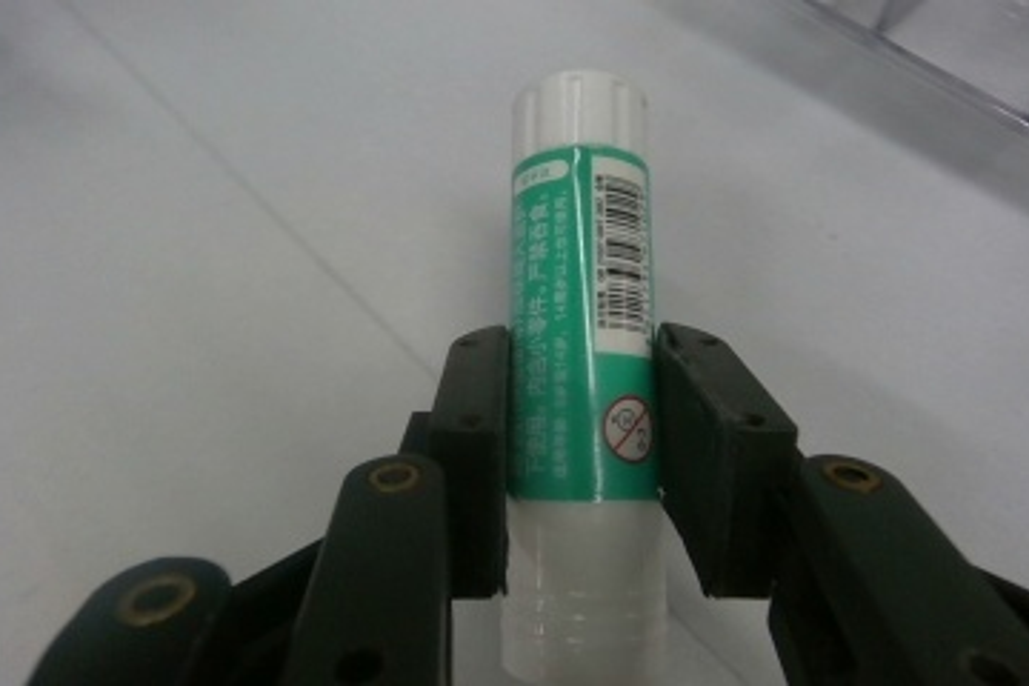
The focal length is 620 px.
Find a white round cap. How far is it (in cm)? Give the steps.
Position in the image: (581, 107)
Edges: (516, 117), (645, 111)
Apparent span = √((645 − 516)² + (117 − 111)²) = 129 px
True span ≈ 2.0 cm
Distance = focal length × true span / apparent span = 620 × 2.0 / 129 = 9.6 cm
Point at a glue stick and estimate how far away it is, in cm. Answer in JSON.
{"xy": [584, 607], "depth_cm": 7.8}
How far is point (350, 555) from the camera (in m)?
0.055
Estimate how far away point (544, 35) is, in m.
0.175
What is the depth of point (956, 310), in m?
0.134
